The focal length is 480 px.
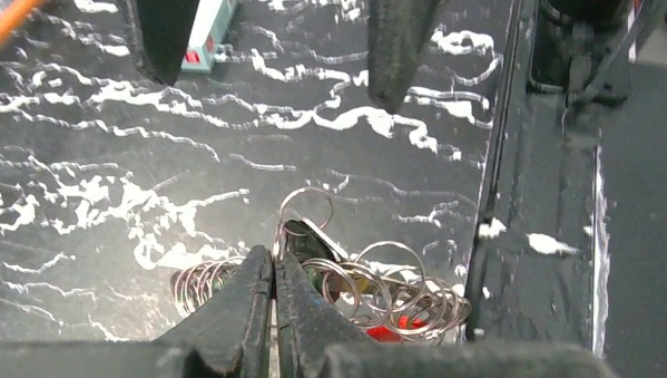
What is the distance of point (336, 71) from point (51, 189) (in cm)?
24.8

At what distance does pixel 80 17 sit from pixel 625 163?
496 mm

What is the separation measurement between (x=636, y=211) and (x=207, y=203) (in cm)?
28.4

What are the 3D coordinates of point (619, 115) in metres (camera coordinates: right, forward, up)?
(0.207, 0.374, 0.053)

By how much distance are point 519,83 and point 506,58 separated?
0.092 ft

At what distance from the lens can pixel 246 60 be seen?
16.59 inches

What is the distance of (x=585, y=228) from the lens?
1.071 ft

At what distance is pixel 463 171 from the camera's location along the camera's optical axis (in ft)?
1.154

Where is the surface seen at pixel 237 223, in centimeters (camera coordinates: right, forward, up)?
(-6.7, 33.1, -2.4)

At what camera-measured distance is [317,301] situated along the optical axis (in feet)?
0.322

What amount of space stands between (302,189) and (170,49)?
221 mm

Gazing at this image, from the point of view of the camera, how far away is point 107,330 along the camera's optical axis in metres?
0.289

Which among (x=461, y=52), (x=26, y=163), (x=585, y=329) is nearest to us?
(x=585, y=329)

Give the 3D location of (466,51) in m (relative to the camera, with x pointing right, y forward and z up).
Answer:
(0.109, 0.419, 0.114)

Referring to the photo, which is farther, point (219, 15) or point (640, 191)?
point (219, 15)

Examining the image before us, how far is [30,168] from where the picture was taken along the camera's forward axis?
14.24 inches

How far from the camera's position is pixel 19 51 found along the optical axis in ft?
1.450

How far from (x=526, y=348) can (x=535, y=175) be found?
340 mm

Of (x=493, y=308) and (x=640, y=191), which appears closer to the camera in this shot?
(x=493, y=308)

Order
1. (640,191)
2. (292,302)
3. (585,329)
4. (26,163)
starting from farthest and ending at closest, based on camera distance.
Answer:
1. (26,163)
2. (640,191)
3. (585,329)
4. (292,302)

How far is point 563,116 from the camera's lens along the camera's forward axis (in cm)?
37.8

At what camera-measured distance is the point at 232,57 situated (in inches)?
16.71

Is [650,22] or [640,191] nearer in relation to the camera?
[640,191]
